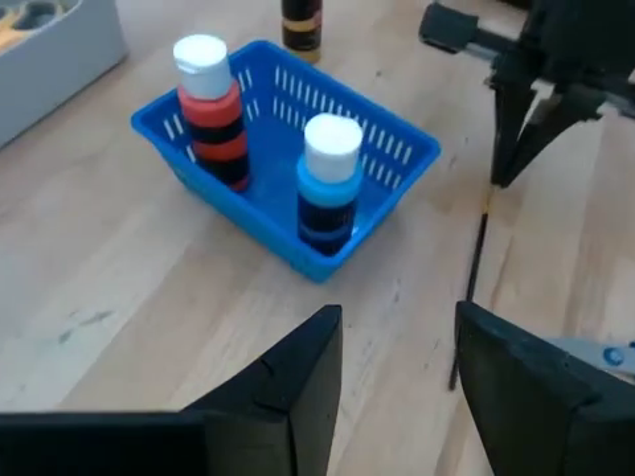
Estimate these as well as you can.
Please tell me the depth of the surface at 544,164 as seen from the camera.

Roughly 33.4 cm.

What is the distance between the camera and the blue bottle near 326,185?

Roughly 20.9 cm.

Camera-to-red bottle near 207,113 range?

Roughly 23.8 cm.

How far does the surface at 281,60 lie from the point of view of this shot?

Roughly 29.6 cm.

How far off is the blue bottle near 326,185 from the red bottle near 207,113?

Roughly 8.2 cm.

